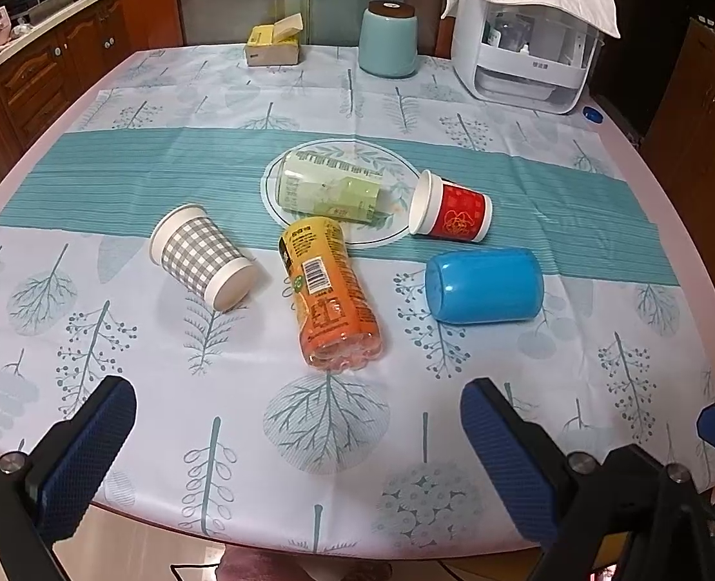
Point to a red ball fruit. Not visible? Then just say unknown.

unknown

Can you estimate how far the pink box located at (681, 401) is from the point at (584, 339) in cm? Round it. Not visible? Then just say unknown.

unknown

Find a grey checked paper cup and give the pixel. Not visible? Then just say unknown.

(202, 256)

